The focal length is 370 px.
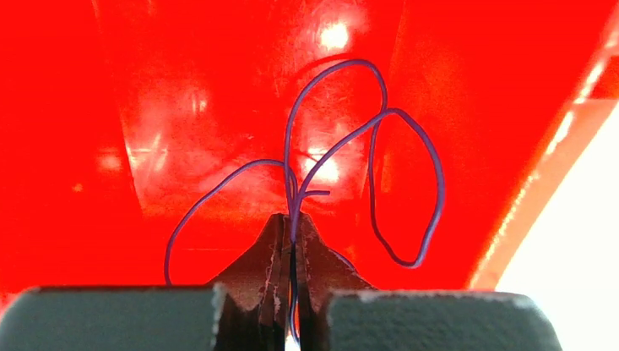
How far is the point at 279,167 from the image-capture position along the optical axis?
0.173 meters

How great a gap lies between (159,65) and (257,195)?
7.4cm

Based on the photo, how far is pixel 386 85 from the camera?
0.158 metres

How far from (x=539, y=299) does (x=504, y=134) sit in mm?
199

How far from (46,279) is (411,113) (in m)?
0.153

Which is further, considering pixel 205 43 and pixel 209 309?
pixel 205 43

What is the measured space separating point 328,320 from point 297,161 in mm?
142

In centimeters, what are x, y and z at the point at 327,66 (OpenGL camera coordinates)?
(0.7, 4.5, -15.1)

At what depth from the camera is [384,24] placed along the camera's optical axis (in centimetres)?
14.5

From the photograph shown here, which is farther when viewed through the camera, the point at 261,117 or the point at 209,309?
the point at 261,117

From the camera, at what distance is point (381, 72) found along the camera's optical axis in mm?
154

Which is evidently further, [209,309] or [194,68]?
[194,68]

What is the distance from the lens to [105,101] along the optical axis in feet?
0.482

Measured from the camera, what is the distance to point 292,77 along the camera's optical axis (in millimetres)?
152

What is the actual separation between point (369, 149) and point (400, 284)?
62 millimetres

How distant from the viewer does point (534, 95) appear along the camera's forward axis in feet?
0.310

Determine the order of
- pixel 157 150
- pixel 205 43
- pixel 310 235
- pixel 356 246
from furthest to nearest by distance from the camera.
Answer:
1. pixel 356 246
2. pixel 157 150
3. pixel 205 43
4. pixel 310 235

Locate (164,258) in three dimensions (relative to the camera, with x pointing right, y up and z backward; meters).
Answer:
(-0.077, -0.043, -0.187)

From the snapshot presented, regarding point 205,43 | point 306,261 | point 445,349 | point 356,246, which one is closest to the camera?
point 445,349

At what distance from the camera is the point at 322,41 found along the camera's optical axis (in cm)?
14.5

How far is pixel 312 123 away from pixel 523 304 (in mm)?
136

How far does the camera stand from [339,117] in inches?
6.40

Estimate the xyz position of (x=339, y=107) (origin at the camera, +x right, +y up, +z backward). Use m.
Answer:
(0.012, 0.029, -0.160)
